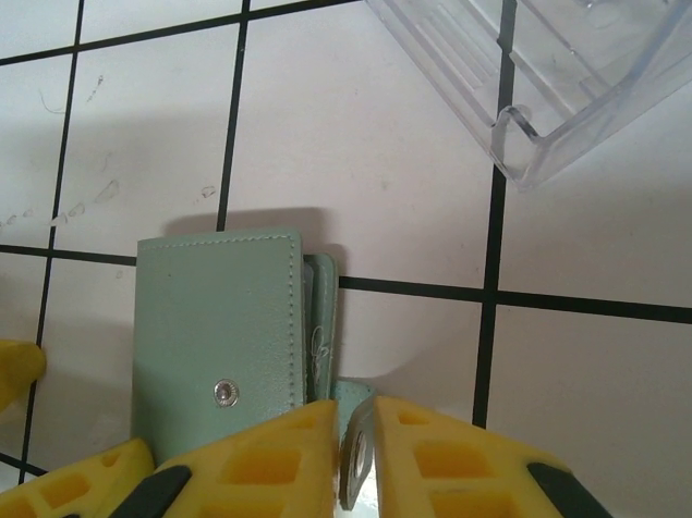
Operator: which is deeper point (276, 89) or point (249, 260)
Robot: Point (276, 89)
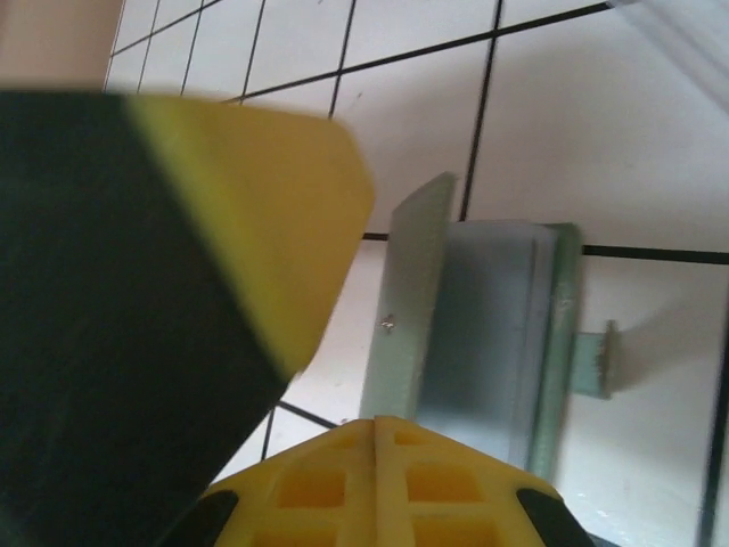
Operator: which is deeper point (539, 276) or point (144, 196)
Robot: Point (539, 276)
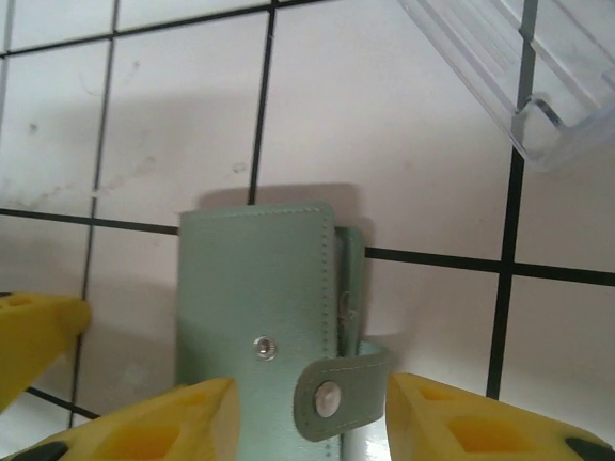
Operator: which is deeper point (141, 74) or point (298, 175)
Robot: Point (141, 74)
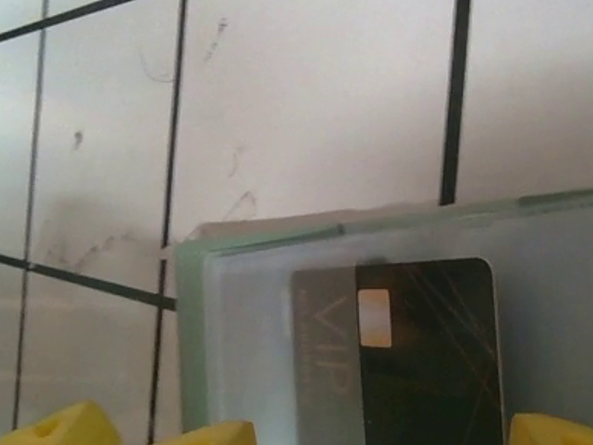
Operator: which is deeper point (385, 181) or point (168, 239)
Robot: Point (168, 239)
